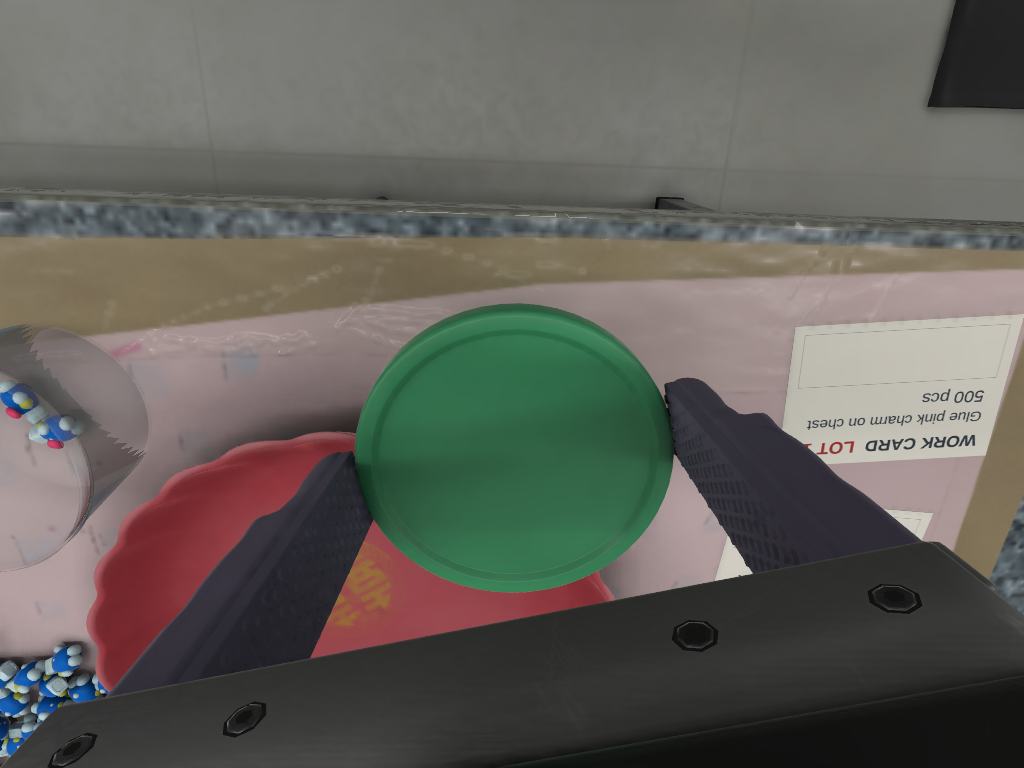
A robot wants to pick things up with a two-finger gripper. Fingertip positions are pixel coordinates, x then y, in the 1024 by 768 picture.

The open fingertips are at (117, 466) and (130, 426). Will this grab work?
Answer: No

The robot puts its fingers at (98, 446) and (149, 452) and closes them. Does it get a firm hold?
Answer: Yes

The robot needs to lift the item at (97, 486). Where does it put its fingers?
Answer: [[90, 442], [158, 448]]

